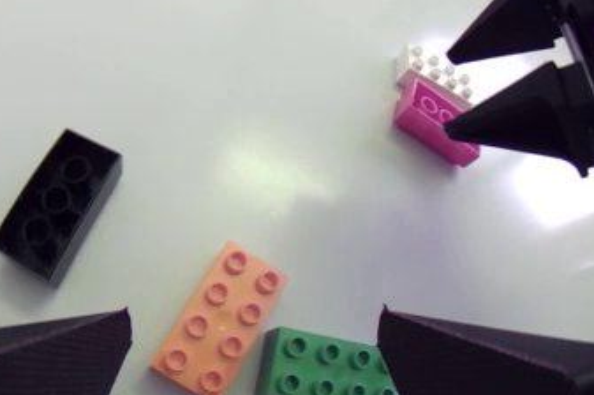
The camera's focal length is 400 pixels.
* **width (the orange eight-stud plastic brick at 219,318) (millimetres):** 32
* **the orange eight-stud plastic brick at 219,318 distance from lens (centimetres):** 15.9
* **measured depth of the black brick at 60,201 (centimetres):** 16.1
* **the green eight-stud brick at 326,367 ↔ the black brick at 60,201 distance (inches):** 5.3
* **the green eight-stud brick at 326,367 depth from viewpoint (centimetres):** 16.2
